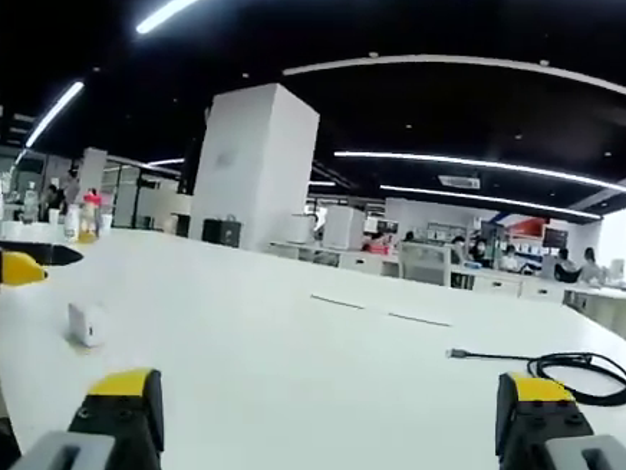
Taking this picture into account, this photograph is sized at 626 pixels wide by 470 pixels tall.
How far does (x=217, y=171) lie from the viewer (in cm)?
349.8

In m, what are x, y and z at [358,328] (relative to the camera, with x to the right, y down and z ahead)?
(0.070, 0.145, 0.452)

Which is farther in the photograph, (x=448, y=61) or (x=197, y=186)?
(x=197, y=186)

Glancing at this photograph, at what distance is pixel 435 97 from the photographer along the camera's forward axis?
3.09 metres

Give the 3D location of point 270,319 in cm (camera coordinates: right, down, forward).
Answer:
(-6.4, 12.7, 44.0)

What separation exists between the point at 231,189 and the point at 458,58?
9.074 ft

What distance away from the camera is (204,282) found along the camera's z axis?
635 mm

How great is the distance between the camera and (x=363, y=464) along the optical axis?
0.475ft

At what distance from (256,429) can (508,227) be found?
20.003 feet

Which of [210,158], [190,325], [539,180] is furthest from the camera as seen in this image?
[539,180]

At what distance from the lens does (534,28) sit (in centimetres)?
149.0

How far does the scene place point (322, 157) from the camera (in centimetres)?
529.0

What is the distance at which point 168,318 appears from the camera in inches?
14.45

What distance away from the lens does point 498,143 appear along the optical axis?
3.69 m

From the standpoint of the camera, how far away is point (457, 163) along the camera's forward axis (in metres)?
4.57

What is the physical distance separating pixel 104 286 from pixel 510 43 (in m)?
3.01

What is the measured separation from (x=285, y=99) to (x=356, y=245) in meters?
1.96

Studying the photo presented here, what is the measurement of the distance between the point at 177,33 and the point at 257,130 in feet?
4.86

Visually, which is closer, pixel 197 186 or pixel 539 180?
pixel 197 186

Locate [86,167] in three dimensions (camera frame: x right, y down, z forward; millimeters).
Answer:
(-5089, -1554, 5295)

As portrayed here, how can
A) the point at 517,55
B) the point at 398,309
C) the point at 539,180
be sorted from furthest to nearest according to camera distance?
the point at 539,180 > the point at 517,55 > the point at 398,309

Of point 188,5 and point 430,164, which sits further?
point 430,164
